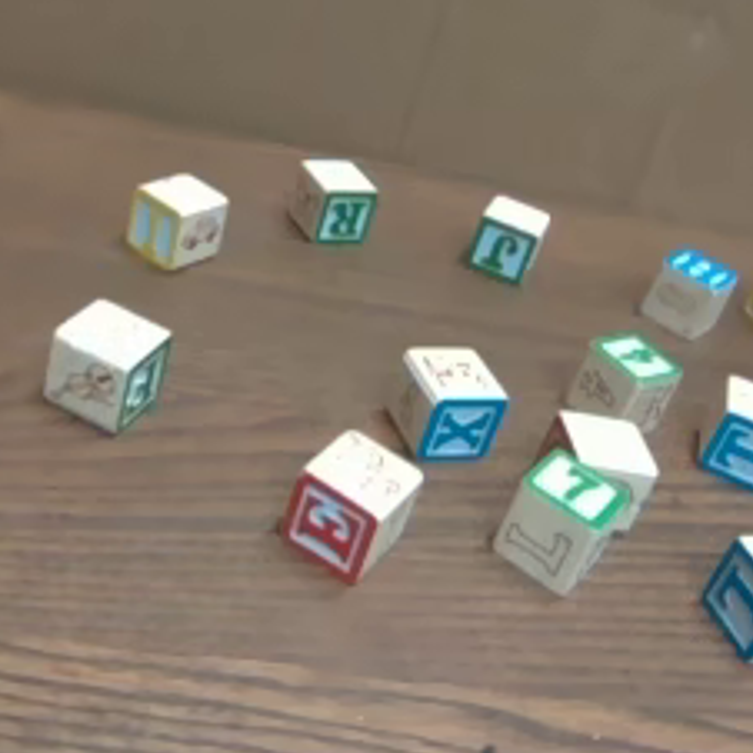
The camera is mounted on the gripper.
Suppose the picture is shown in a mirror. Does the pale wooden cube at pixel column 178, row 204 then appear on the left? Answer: No.
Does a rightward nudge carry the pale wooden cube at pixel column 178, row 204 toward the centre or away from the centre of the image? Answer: Toward the centre.
